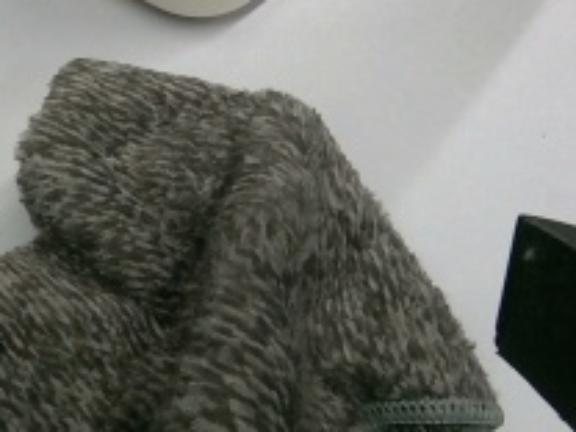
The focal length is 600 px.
The distance between the lens and pixel (228, 339) is 0.10m.
Pixel (186, 294) and pixel (311, 300) are 0.03m apart.
Along the camera's viewing axis, pixel (62, 145) is 0.15m out.
